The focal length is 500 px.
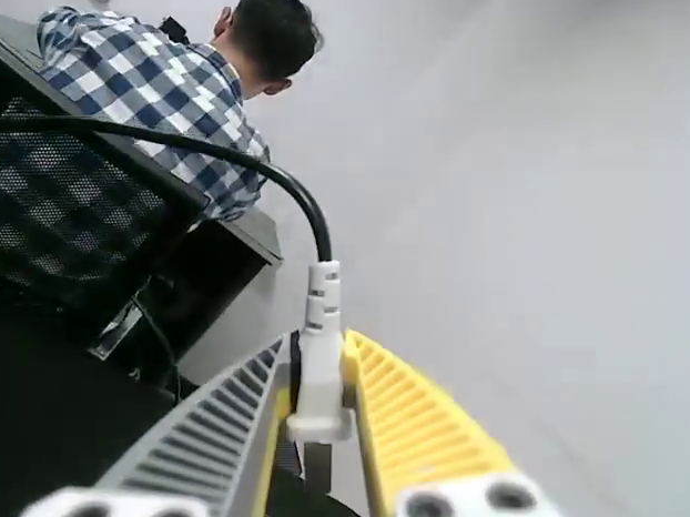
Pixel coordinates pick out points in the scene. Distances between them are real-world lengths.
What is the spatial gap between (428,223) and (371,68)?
0.510m

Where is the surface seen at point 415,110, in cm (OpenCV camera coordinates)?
(19.0, -39.9, 136.0)

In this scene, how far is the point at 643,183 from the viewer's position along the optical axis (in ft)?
2.987

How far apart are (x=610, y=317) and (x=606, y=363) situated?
3.05 inches

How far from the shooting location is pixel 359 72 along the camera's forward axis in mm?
1409

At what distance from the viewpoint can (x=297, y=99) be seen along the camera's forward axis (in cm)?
142.8

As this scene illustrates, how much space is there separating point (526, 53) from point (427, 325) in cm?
71.7

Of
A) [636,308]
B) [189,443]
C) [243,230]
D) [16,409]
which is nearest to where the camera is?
[189,443]

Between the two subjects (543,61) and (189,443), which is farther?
(543,61)

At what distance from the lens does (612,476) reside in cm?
75.1

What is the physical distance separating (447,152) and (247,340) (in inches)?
29.24

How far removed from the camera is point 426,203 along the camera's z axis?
122.8cm

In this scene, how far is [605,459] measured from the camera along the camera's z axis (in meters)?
0.765

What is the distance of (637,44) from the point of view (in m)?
1.057

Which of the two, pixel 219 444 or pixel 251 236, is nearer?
pixel 219 444

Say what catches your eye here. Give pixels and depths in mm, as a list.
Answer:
- white plug [318,376]: 118 mm

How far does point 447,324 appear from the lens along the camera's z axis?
3.403ft

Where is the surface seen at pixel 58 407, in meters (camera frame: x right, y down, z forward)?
(-0.252, 0.131, 0.442)
